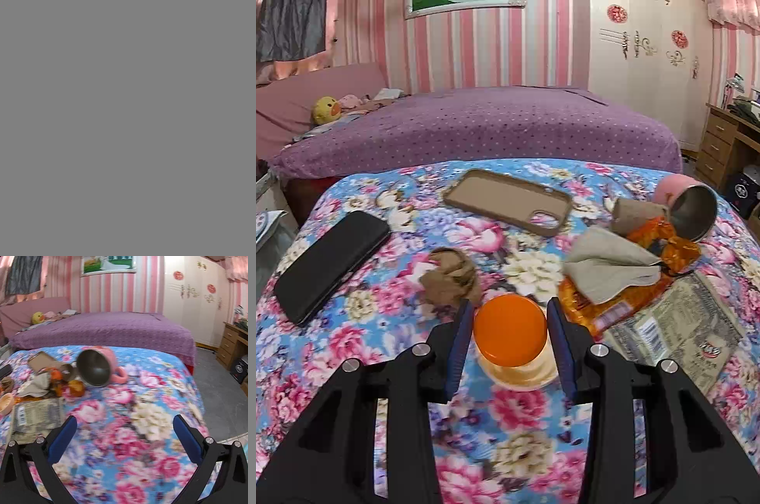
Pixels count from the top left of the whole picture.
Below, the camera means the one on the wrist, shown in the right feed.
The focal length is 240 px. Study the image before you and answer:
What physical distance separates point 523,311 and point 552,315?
2.7 centimetres

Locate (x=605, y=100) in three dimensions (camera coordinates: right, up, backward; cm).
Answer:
(62.2, 95.9, -121.6)

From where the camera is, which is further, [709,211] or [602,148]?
[602,148]

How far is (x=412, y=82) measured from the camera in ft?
6.829

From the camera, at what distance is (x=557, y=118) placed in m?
0.782

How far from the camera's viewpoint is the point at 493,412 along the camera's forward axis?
124 millimetres

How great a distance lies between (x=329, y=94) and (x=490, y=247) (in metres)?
2.123

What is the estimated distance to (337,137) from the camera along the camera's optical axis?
807 mm

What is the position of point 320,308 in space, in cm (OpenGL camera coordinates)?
(-17.2, -5.3, -16.7)

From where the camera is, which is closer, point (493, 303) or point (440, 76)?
point (493, 303)

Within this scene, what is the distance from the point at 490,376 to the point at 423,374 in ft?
0.256

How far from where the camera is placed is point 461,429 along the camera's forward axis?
0.114 m

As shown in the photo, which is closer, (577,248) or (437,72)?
(577,248)

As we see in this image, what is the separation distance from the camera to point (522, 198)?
0.277 metres

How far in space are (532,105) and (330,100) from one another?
1.461m

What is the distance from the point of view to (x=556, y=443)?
0.106 metres

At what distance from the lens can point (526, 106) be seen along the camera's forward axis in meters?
0.851

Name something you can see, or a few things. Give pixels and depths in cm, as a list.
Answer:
- flat printed wrapper (679, 329): 14.2 cm
- black phone (331, 263): 19.2 cm
- crumpled brown paper ball (451, 277): 15.8 cm
- cardboard tube (637, 215): 19.7 cm
- tan phone case (509, 200): 27.6 cm
- grey tissue (610, 268): 18.3 cm
